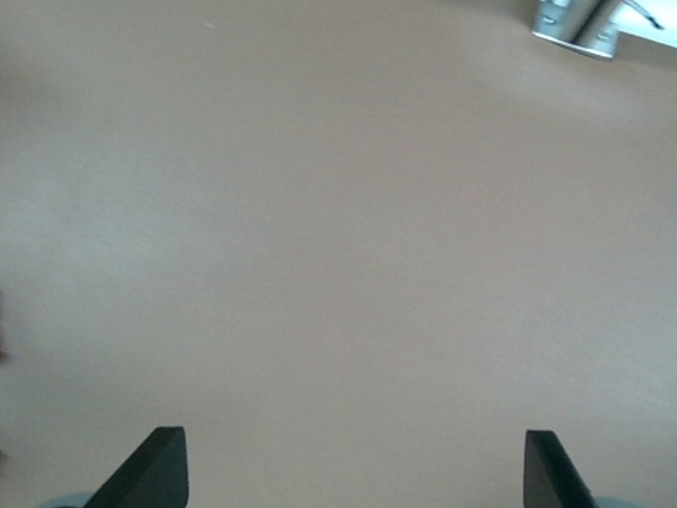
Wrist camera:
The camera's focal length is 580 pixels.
The range from the camera to pixel (148,422) is 524mm.
The estimated distance from pixel (582,501) to pixel (182,273) is 474mm.
Pixel (354,236) is at a depth of 544mm.
In the real scene, pixel (148,422) and pixel (505,385) are separated by 321mm, point to point.
The distance of pixel (354,236) from pixel (341,357) is about 113mm.
The range from the camera to pixel (341,357) is 527mm.
